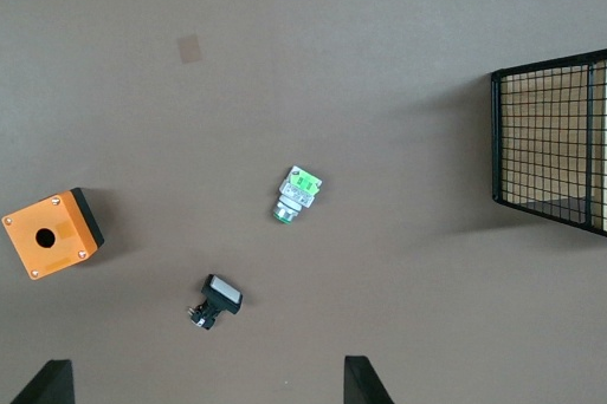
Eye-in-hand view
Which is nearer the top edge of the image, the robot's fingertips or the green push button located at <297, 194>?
The green push button located at <297, 194>.

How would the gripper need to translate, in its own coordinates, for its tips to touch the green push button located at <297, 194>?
75 mm to the right, 32 mm up and 364 mm forward.

